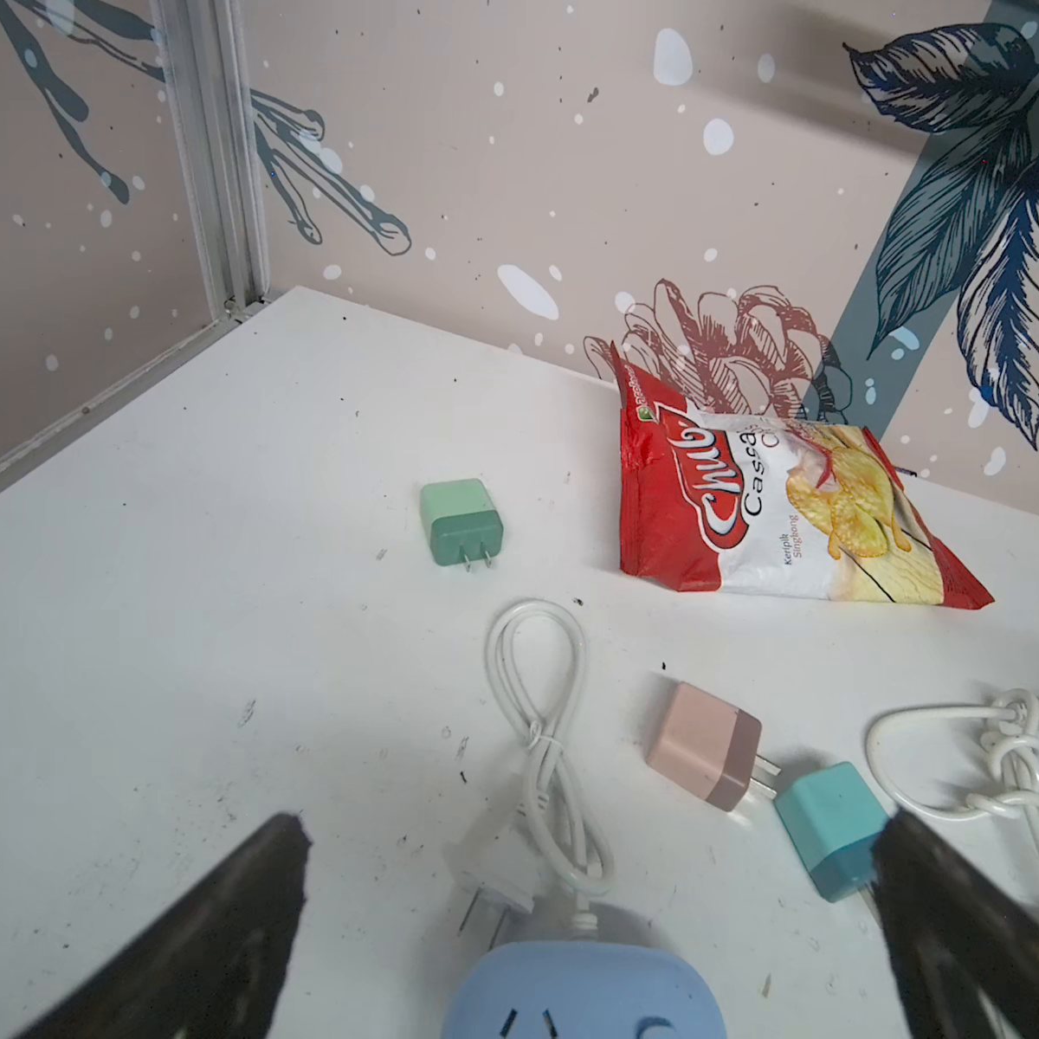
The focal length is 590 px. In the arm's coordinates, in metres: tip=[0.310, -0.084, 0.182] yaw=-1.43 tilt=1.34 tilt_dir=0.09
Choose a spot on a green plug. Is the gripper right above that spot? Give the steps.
Green plug: at (461, 517)
Spot straight below the gripper: below the picture
Offset right in the picture ~ -0.039 m
Offset up in the picture ~ 0.224 m
Picture right, in the arm's axes = (cos(yaw), sin(yaw)) = (cos(-1.43), sin(-1.43)) = (0.140, -0.990)
Picture up, in the arm's axes = (-sin(yaw), cos(yaw)) = (0.990, 0.140)
Move = offset right * picture right + offset up * picture up = -0.039 * (0.140, -0.990) + 0.224 * (0.990, 0.140) = (0.216, 0.070) m
New position = tip + move = (0.310, -0.084) + (0.216, 0.070) = (0.526, -0.014) m
Distance to move = sqrt(0.216**2 + 0.070**2) = 0.227 m
Lined up (within 0.02 m)? 0.227 >= 0.02, so no
